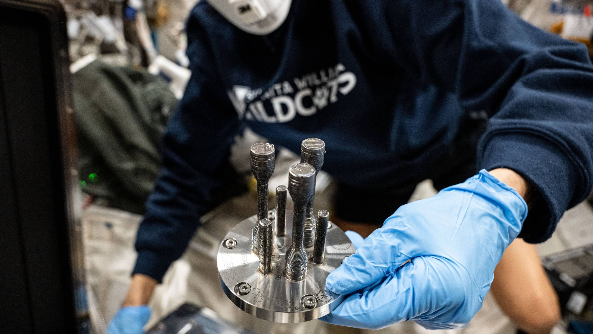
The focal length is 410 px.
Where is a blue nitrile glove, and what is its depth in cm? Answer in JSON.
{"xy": [435, 255], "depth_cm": 31.1}
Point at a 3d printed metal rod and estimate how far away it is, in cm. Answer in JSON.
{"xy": [298, 218], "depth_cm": 26.1}
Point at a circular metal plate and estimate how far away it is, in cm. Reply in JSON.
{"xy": [274, 283], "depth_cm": 28.0}
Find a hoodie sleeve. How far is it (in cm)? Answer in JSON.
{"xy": [188, 163], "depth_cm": 74.3}
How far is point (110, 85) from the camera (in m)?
0.946
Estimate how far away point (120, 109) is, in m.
0.925
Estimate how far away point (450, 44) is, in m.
0.496
